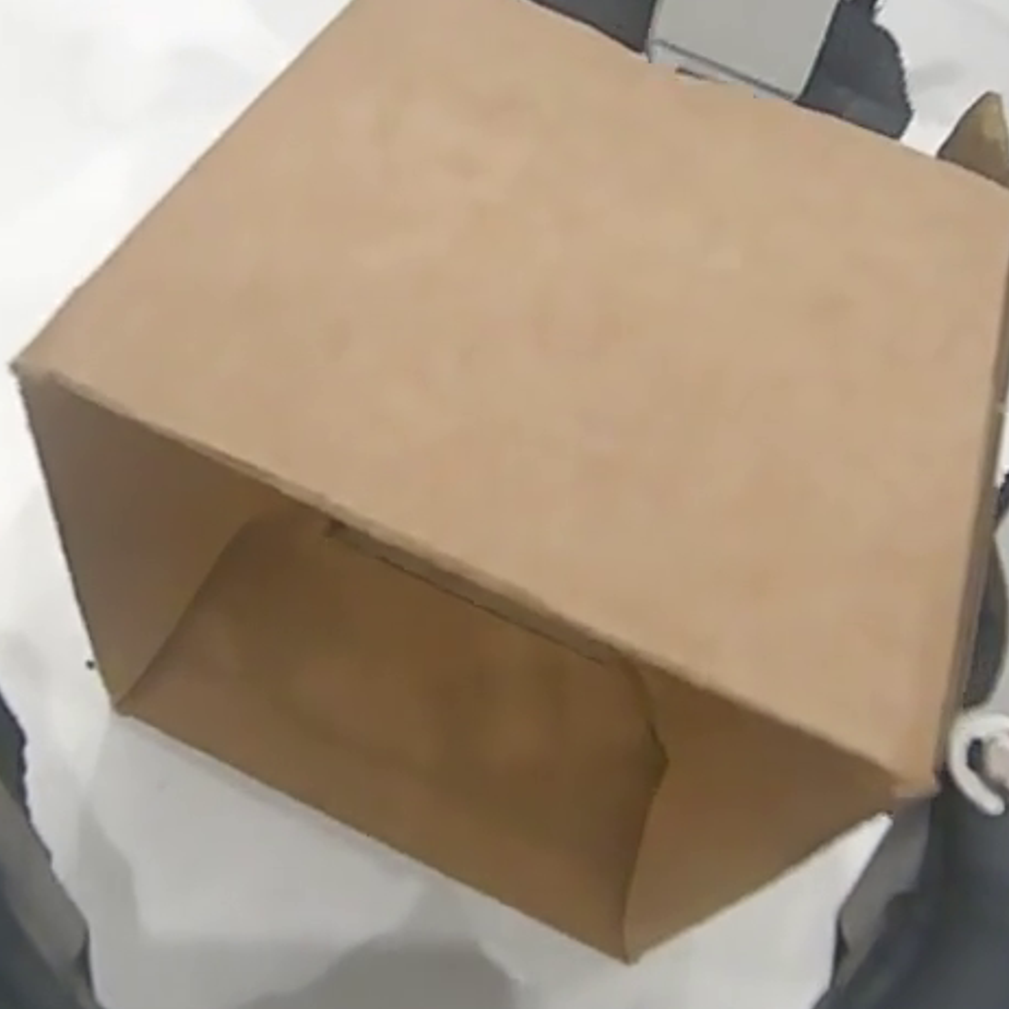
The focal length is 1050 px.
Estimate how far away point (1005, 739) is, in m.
0.082
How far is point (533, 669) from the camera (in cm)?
16.2
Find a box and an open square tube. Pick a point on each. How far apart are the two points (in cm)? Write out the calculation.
Box: pixel (597, 280), depth ≈ 9.9 cm
Open square tube: pixel (536, 354), depth ≈ 9.4 cm
Offset across the image ≈ 1.0 cm
Depth offset = 9.9 − 9.4 = 0.5 cm
Distance = √(offset across the image² + depth offset²) = √(1.0² + 0.5²) = 1.1 cm
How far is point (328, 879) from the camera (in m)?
0.140
